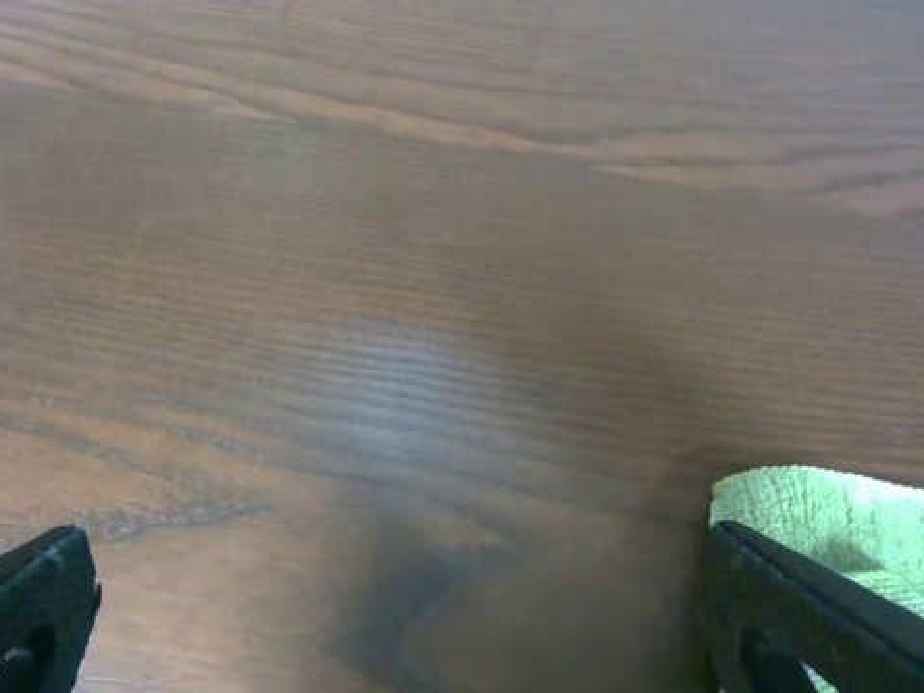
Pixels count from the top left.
Horizontally, the cloth near (903,538) is offset from the gripper to the right.
The approach depth from the fingertips to the cloth near (903,538) is about 2.8 in.
